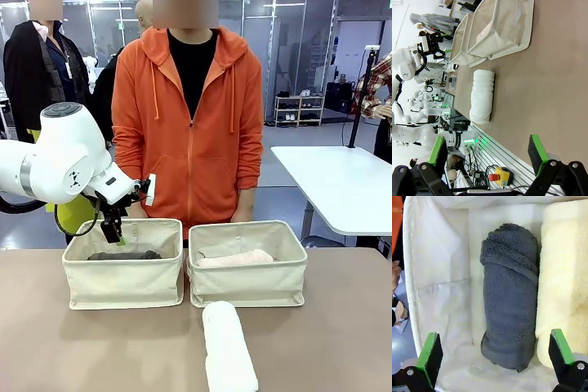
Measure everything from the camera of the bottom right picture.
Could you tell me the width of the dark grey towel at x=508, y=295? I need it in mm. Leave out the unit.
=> 72
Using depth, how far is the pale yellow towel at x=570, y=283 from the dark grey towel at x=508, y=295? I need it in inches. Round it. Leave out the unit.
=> 3
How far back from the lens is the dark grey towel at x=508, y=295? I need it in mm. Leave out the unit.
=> 244
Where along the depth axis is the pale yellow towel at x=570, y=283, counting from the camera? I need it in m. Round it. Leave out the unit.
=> 0.20
